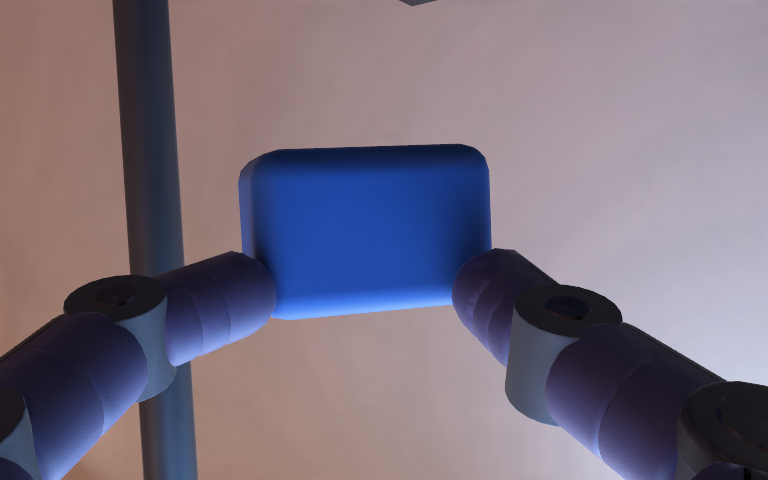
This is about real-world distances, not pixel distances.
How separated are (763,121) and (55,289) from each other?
120.2 cm

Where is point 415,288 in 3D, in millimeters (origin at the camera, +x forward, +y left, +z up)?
(139, -6, -10)

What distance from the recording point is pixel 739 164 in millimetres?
691

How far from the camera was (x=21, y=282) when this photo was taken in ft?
4.517

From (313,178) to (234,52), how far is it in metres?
0.973

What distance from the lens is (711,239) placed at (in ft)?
2.324

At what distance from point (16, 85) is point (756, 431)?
1.513 m

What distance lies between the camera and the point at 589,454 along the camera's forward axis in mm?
787

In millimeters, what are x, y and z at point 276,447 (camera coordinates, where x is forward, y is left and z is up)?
(1040, 161, -311)

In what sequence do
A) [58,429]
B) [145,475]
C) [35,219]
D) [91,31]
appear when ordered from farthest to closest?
[35,219] > [91,31] > [145,475] > [58,429]

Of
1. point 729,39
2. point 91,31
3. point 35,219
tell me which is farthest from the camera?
point 35,219

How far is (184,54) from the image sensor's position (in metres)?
1.099

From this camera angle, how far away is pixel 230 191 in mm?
1062

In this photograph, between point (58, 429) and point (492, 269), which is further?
point (492, 269)

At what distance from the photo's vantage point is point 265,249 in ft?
0.435

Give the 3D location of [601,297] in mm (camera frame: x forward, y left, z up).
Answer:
(116, -36, -10)

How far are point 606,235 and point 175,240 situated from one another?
23.62 inches

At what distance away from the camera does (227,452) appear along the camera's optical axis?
43.12 inches

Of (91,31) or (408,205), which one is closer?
(408,205)

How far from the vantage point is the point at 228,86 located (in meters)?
1.053

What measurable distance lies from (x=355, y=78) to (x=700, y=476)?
887mm

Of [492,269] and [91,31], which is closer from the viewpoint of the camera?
[492,269]

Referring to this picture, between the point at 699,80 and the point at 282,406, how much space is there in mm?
704
